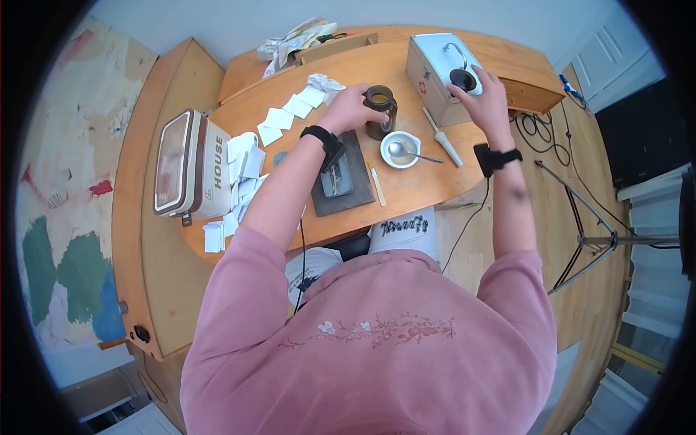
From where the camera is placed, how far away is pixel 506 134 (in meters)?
0.312

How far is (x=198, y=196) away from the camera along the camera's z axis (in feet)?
1.465

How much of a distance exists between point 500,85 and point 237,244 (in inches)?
21.34

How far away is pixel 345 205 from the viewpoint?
52.1cm

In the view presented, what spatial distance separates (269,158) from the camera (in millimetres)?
588

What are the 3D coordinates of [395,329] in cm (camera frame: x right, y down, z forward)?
(5.2, 14.7, 27.8)

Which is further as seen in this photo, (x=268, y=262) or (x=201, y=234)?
(x=201, y=234)

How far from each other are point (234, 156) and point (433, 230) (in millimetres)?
637

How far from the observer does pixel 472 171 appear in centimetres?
53.0

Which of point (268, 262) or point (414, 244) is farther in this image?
point (414, 244)

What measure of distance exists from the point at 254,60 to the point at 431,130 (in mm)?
980

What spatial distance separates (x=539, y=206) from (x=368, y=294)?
1320 millimetres

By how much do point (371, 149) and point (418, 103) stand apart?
0.667 ft

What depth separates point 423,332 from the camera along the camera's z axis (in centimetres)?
25.5

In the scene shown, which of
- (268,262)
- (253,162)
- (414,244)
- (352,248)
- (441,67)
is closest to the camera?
(268,262)

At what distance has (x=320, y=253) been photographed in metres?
0.698

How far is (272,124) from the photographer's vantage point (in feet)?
1.919

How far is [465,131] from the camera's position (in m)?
0.541

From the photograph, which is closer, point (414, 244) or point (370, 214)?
point (370, 214)

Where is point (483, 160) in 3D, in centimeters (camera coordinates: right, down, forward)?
(25.6, -12.7, 38.6)

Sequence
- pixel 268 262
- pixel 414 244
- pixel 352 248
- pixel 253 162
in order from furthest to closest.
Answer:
pixel 352 248, pixel 414 244, pixel 253 162, pixel 268 262

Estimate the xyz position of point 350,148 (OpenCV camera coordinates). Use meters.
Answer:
(-0.016, -0.184, 0.530)

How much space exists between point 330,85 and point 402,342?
655 millimetres
